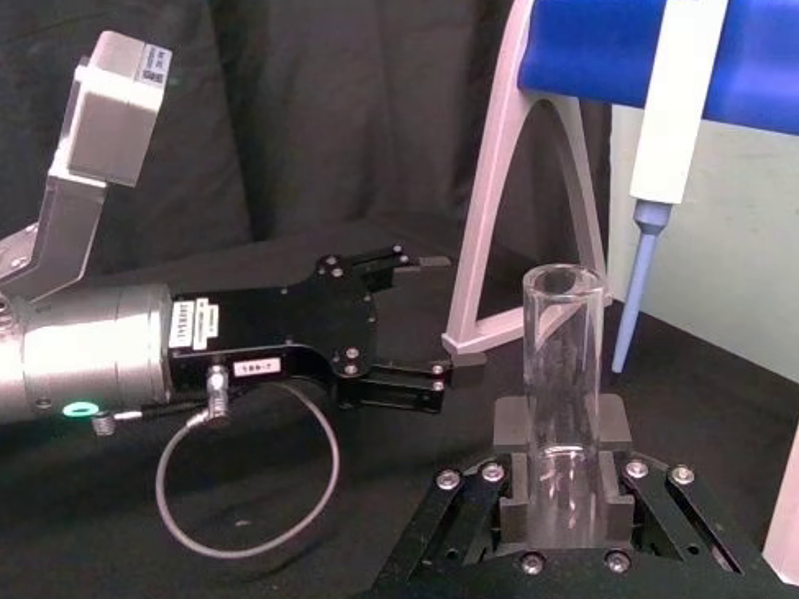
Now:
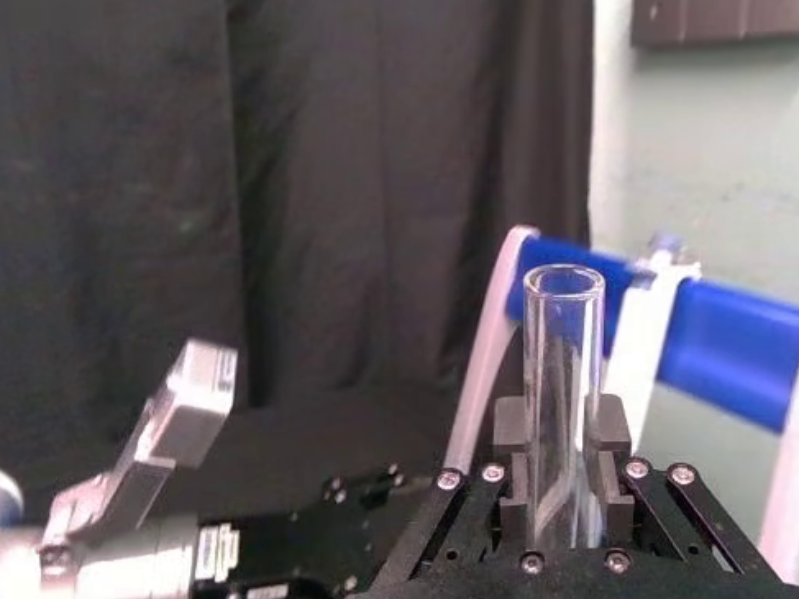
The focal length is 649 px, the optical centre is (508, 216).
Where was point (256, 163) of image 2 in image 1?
out of view
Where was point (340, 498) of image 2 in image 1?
[337, 273]
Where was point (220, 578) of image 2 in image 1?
[199, 347]
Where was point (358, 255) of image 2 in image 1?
[354, 74]
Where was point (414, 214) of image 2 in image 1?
[412, 26]
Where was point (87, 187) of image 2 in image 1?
out of view
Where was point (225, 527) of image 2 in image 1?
[203, 300]
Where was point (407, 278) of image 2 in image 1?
[410, 100]
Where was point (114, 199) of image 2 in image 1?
[64, 1]
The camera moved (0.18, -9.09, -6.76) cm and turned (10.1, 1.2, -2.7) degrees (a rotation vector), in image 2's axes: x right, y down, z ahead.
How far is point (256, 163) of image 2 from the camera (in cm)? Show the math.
Same point in image 1: out of view, so can't triangulate
Depth by eye ≈ 74.9 cm
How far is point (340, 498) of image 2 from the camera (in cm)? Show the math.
Same point in image 1: (337, 273)
Lens distortion: small
Corrected for the turn = (337, 273) rotated by (-10.1, -1.2, 2.7) degrees = (311, 383)
Shift in y = 383 - 498 = -115 px
Pixels from centre = 383 - 216 = 167 px
Depth = (focal length × move down - pixels from centre × move ahead) / shift = (649 × (-9.09) - 167 × (-6.76)) / (-115) = (-5899.41 - (-1128.92)) / (-115) = -4770.49 / (-115) = 41.5 cm
